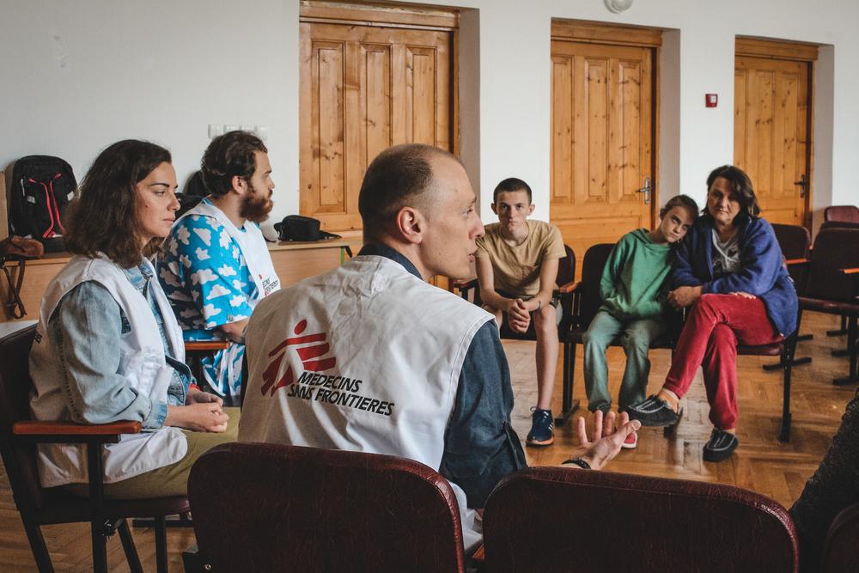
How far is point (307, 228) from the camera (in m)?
5.574
